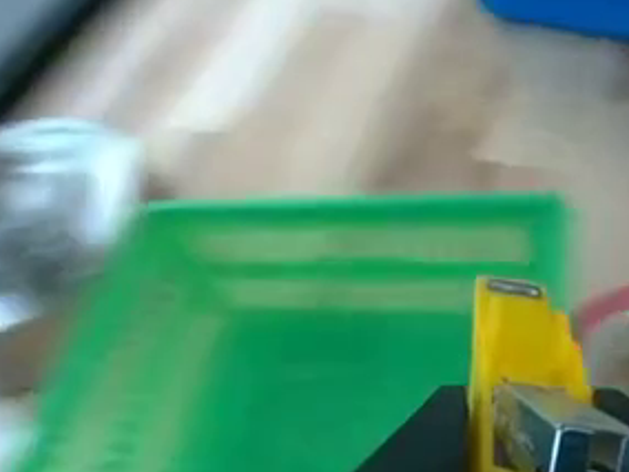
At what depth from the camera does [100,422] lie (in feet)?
0.784

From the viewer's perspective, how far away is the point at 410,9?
389 millimetres

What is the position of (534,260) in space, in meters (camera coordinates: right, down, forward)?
(0.068, 0.007, 0.213)

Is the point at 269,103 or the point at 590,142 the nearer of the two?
the point at 590,142

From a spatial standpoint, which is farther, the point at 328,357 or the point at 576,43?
the point at 576,43

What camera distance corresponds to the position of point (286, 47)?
15.94 inches

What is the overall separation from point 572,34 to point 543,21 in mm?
15

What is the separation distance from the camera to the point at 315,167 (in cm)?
33.8

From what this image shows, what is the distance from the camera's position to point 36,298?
293mm

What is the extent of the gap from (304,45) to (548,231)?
230mm

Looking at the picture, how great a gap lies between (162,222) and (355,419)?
9.6 cm

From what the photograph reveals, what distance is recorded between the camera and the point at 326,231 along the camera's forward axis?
0.799 feet

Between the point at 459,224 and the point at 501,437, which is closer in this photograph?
the point at 501,437

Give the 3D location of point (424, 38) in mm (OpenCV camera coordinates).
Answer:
(57, -100, 371)

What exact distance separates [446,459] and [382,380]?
17.9cm

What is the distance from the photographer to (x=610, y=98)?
302mm

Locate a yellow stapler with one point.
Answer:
[526, 388]

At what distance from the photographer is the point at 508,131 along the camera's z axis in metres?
0.311
